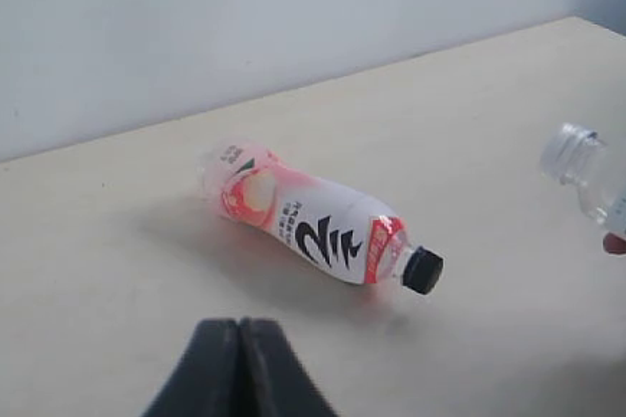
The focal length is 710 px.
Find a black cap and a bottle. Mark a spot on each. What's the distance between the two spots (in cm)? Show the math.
Black cap: pixel (423, 265), depth ≈ 49.9 cm
Bottle: pixel (334, 225), depth ≈ 50.7 cm
Offset in the image plane ≈ 6.7 cm
Depth offset = 50.7 - 49.9 = 0.8 cm
Straight-line distance = √(offset in the image plane² + depth offset²) = √(6.7² + 0.8²) = 6.7 cm
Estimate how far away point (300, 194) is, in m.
0.531
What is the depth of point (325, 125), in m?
0.728
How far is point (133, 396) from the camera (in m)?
0.448
